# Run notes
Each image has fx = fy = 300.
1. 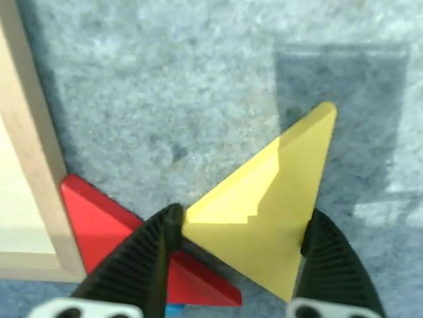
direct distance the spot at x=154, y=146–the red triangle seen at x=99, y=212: 3.2 cm
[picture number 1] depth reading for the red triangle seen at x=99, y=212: 10.7 cm
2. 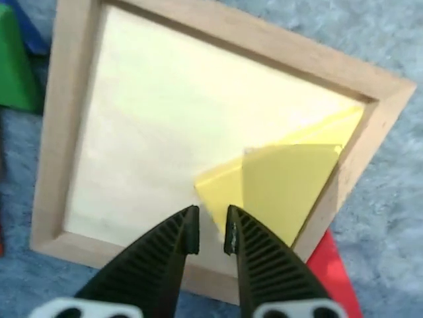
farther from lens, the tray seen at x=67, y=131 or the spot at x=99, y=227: the spot at x=99, y=227
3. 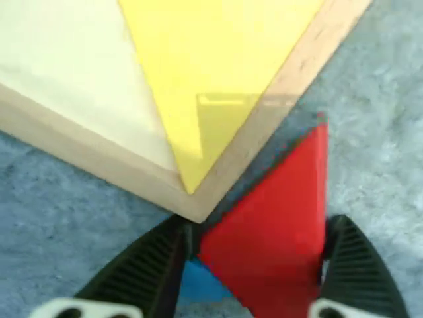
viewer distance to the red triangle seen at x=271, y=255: 10.5 cm
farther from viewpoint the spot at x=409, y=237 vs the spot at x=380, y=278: the spot at x=409, y=237
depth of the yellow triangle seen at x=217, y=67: 7.5 cm
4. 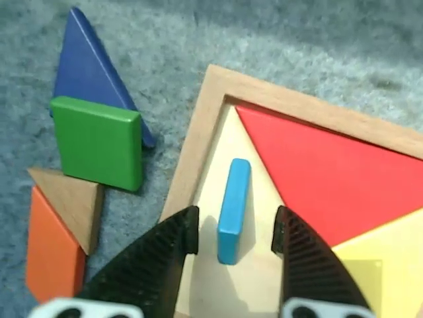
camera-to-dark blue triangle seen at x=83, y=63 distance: 12.5 cm
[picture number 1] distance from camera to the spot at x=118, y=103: 9.3 cm
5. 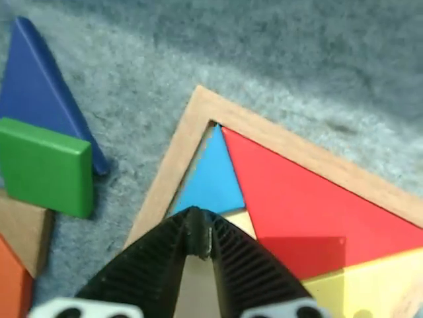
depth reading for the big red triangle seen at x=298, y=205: 11.7 cm
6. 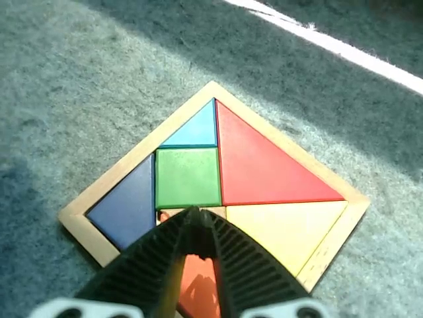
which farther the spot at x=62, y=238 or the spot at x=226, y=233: the spot at x=62, y=238
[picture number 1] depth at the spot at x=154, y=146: 10.2 cm
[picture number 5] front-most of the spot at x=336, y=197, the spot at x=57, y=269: the spot at x=336, y=197
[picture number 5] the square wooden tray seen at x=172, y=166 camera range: 11.8 cm
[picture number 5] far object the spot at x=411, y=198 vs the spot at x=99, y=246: the spot at x=99, y=246
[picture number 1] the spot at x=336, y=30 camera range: 8.0 cm
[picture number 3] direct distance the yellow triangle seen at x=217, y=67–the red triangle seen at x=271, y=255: 6.7 cm
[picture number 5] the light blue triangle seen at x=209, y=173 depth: 11.7 cm
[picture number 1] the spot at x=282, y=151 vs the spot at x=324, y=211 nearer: the spot at x=282, y=151
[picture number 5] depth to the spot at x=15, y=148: 11.0 cm
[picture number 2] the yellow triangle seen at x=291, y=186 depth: 11.8 cm
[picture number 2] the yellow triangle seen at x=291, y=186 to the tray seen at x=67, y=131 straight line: 8.9 cm
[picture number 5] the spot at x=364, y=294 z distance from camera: 12.3 cm
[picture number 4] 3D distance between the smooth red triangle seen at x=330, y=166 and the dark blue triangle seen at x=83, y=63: 11.0 cm
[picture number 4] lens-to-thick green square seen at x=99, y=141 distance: 12.0 cm
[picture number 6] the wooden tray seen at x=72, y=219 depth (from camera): 15.4 cm
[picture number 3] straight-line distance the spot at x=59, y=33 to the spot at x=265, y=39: 5.0 cm
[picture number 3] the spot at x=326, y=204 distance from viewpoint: 10.3 cm
